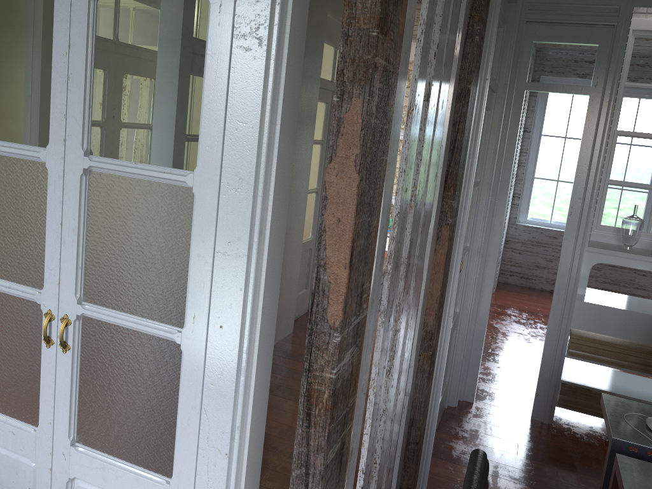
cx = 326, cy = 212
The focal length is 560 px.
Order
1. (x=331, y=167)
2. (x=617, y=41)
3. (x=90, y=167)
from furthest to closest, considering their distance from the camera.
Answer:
(x=617, y=41) > (x=90, y=167) > (x=331, y=167)

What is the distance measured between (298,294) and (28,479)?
3.39 m

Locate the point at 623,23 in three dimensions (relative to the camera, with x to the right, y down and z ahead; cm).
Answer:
(176, -112, 333)

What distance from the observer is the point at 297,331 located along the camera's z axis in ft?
15.9

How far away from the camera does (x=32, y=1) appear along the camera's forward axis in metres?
1.60

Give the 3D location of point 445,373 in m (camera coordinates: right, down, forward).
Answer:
(0.75, 1.01, 3.54)

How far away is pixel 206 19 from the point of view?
4.63 feet

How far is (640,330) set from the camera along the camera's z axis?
11.4 feet

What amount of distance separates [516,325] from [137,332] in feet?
15.9

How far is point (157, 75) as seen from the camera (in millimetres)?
1480

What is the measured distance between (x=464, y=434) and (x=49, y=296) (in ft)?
8.83

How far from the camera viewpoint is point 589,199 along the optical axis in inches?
137

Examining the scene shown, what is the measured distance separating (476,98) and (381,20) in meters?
1.47

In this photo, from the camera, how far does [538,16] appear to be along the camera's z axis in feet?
11.4

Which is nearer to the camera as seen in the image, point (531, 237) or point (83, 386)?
point (83, 386)

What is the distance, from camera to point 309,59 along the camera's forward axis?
14.0 feet

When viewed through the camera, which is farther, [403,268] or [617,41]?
[617,41]

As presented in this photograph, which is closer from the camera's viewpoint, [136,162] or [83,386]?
[136,162]

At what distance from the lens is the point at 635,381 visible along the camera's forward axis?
12.5 feet

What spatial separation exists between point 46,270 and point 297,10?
1.05 m

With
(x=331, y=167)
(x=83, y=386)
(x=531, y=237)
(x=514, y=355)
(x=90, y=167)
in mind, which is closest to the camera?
(x=331, y=167)

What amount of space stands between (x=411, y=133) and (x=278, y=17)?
0.46 meters

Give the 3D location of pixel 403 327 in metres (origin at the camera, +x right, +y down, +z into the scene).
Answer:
(0.26, 0.38, 1.87)
